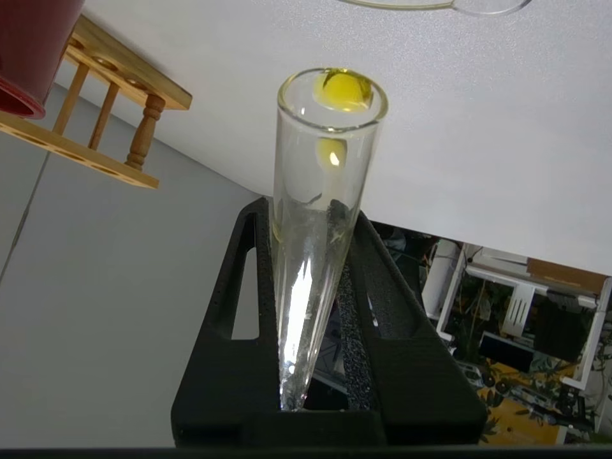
The camera sees the spot at pixel (607, 156) at a depth of 23.3 cm.
The spot at pixel (255, 39) sits 22.2 cm from the camera.
From the viewpoint of this photo, the spot at pixel (493, 321) is 320.0 cm away.
The spot at pixel (326, 43) lies at roughly 20.5 cm from the camera.
